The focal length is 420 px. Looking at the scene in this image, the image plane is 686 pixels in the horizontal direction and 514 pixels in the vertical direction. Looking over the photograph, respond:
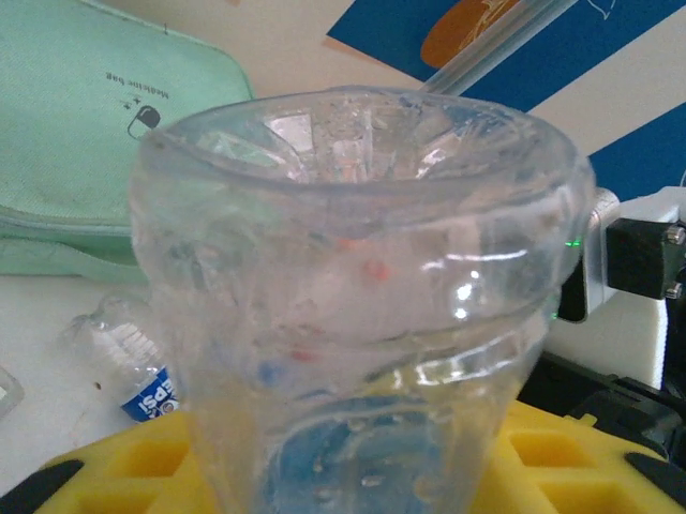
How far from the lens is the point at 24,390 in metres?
0.282

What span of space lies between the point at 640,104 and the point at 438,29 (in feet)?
0.985

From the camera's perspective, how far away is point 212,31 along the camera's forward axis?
478 millimetres

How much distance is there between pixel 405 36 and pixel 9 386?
24.02 inches

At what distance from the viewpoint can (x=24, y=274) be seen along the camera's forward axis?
30.4 centimetres

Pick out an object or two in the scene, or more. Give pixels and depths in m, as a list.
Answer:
- crushed Pepsi bottle (140,369): 0.289 m

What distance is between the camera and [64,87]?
0.303 metres

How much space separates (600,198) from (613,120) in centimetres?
57.8

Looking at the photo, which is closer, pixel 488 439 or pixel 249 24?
pixel 488 439

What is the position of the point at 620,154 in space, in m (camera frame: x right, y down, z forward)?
(0.393, -0.145, 0.593)

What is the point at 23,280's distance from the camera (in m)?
0.309

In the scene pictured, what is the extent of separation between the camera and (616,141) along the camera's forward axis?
1.952 ft

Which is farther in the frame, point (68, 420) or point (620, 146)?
point (620, 146)

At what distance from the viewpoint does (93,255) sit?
30.0 cm

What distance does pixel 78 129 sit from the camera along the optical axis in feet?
0.975

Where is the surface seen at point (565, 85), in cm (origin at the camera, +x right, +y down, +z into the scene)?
(33.6, -26.0, 63.3)

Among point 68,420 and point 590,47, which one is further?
point 590,47

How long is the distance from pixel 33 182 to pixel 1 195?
2.1 centimetres
